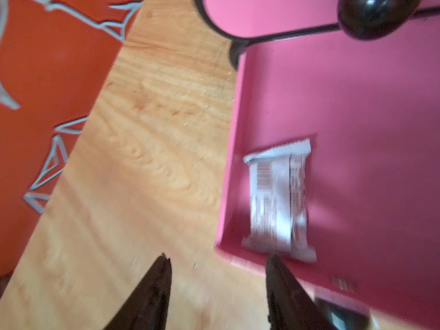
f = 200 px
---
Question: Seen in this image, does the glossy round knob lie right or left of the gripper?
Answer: right

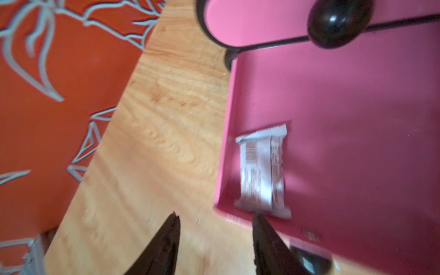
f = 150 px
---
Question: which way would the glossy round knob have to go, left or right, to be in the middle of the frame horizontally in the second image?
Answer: left

